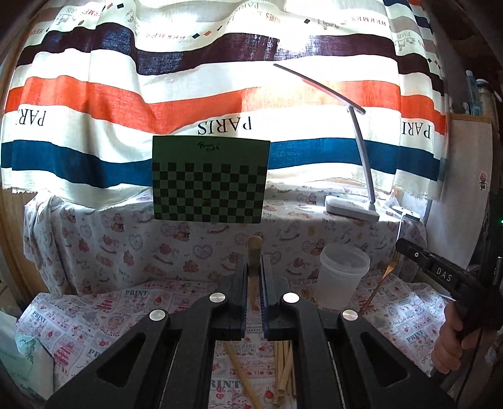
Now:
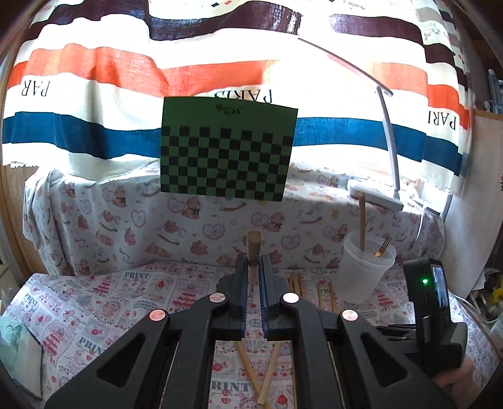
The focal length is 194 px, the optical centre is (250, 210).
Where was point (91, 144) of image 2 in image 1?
[89, 174]
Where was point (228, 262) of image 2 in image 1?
[217, 278]
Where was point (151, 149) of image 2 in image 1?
[143, 179]
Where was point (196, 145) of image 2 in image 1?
[183, 179]
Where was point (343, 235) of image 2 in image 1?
[321, 248]
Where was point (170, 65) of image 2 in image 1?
[156, 100]
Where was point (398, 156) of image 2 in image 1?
[372, 170]
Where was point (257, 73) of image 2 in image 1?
[236, 102]
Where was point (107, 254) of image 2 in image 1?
[107, 274]
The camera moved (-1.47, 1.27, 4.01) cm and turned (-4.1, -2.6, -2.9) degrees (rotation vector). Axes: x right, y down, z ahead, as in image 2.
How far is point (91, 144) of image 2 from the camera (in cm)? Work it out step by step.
Match in image 1: (89, 174)
Lens distortion: too large to triangulate
Depth by eye ~ 23.6 cm
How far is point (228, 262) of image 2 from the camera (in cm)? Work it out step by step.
Match in image 1: (217, 278)
Lens distortion: small
Corrected for the turn = (217, 278) rotated by (4.1, 2.6, 2.9) degrees = (224, 261)
Parallax in x = 224 - 228 = -4 px, too small to triangulate
Depth by eye ~ 33.7 cm
